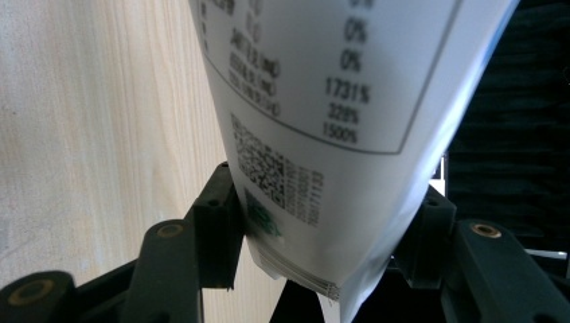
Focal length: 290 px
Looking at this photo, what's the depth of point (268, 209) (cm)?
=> about 6.9 centimetres
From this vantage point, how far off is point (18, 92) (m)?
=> about 0.121 metres
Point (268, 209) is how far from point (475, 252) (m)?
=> about 0.045 metres
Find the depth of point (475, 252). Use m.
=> about 0.060 metres
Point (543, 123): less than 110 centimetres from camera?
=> no
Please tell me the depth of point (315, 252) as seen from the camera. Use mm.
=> about 71 millimetres
